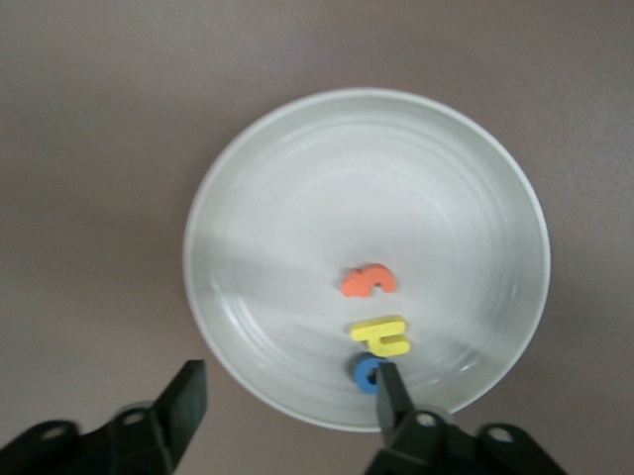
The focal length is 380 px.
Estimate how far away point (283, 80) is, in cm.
21.3
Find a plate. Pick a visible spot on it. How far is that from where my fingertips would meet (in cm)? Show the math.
Where the fingertips would meet: at (294, 378), depth ≈ 16.4 cm
Plate: at (349, 178), depth ≈ 21.8 cm
Ahead = object depth - fingertip depth = 21.8 - 16.4 = 5.4 cm
Right of the fingertips ≈ 2.8 cm
Down from the fingertips ≈ -9.4 cm
Distance = sqrt(ahead^2 + right^2 + down^2) = sqrt(5.4^2 + 2.8^2 + (-9.4)^2) = 11.2 cm
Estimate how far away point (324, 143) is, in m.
0.212
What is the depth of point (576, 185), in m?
0.210
